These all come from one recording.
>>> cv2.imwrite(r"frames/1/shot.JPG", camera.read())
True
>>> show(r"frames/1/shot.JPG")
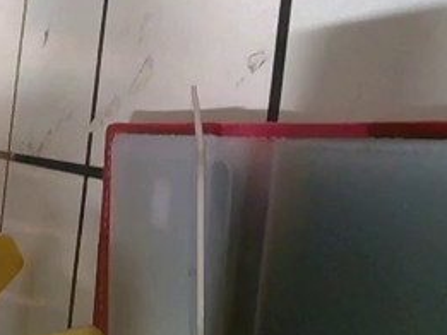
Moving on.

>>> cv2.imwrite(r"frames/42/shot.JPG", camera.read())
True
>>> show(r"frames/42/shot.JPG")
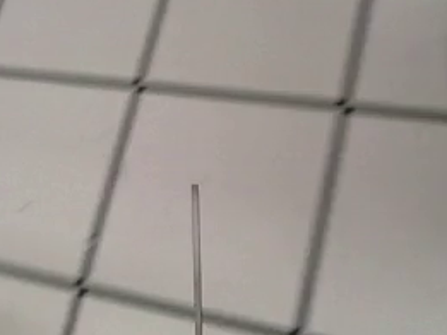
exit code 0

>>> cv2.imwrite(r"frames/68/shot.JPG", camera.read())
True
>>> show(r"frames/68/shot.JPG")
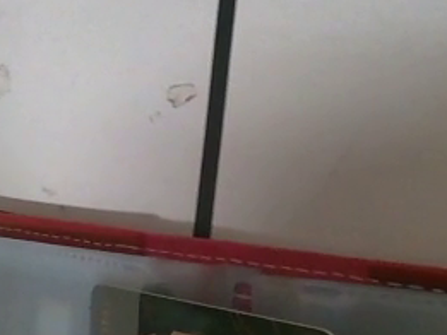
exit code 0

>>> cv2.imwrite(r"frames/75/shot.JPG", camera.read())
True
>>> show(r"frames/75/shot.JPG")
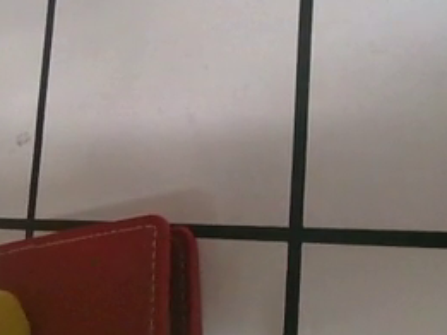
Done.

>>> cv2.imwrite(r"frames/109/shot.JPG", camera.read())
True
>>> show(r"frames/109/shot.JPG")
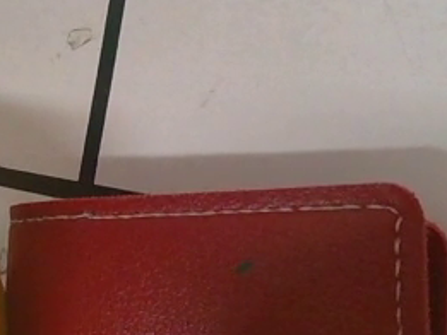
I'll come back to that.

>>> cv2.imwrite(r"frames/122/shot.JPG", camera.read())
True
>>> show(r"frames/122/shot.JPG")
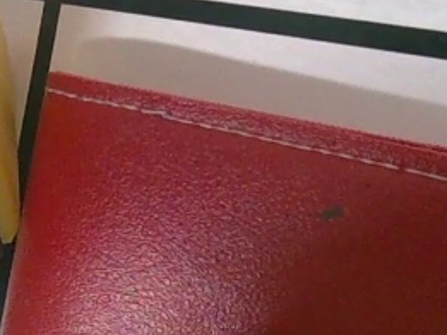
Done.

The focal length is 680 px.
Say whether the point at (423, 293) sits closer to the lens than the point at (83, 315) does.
yes
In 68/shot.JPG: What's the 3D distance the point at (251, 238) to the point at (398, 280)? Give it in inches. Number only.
1.0
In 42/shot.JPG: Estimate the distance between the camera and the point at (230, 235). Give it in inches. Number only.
11.4
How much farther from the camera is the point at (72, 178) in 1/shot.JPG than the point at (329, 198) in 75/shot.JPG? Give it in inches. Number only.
2.5
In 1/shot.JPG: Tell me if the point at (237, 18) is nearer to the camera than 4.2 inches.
no
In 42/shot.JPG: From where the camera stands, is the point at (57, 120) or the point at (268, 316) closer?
point at (268, 316)
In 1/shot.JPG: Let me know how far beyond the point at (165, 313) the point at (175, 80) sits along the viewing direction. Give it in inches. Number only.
1.8
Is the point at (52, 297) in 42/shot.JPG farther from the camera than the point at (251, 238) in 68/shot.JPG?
yes
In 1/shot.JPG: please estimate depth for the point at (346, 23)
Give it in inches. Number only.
4.9
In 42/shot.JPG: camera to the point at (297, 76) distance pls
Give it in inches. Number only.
12.1
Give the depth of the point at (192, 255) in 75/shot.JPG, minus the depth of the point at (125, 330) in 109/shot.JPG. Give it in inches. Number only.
3.3
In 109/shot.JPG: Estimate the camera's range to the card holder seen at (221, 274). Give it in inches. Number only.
3.7
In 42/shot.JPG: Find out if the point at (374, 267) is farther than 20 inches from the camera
no
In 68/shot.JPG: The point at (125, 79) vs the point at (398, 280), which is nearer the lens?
point at (398, 280)
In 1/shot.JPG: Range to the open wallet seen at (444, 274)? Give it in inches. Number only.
3.4
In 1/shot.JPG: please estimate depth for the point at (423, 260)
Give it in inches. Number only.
3.5
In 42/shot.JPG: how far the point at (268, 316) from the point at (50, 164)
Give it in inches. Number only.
5.1
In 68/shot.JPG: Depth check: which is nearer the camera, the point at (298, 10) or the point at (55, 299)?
point at (298, 10)
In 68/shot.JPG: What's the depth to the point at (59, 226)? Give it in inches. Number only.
5.4
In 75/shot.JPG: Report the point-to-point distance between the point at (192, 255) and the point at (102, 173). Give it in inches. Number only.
1.8
